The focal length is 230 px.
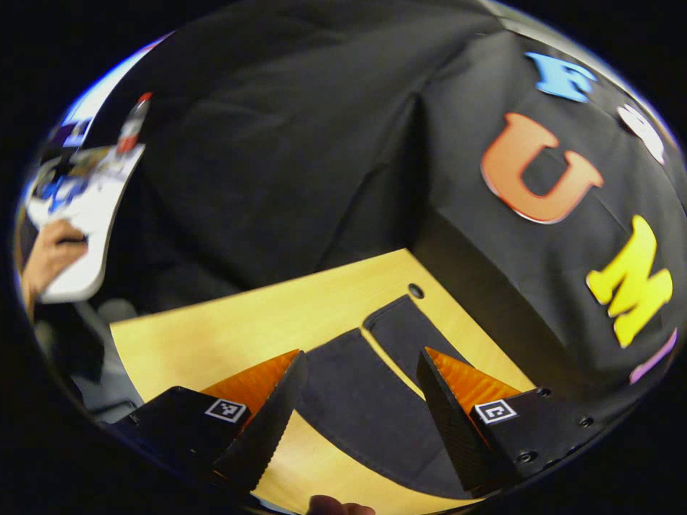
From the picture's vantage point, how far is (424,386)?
0.108m

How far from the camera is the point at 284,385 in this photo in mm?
97

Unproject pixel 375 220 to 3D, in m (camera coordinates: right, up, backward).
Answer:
(0.102, 0.135, -0.721)

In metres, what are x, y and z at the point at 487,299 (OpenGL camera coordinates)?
(0.378, -0.127, -0.514)

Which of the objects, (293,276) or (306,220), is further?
(293,276)

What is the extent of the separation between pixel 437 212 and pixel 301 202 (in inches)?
15.02

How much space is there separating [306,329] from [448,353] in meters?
0.291

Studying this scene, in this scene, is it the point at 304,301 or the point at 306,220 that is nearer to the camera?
the point at 304,301

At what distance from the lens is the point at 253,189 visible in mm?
591

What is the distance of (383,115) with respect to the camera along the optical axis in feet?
1.680

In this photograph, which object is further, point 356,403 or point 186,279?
point 186,279

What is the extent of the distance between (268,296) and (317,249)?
459mm

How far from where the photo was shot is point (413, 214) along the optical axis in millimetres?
621

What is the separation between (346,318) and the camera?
347 millimetres

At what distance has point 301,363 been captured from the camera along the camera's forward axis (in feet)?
0.416

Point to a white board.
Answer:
[85,215]

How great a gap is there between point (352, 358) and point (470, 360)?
0.298 meters

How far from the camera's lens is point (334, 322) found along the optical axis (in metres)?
0.330

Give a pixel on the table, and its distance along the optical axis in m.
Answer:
(233, 330), 0.240 m
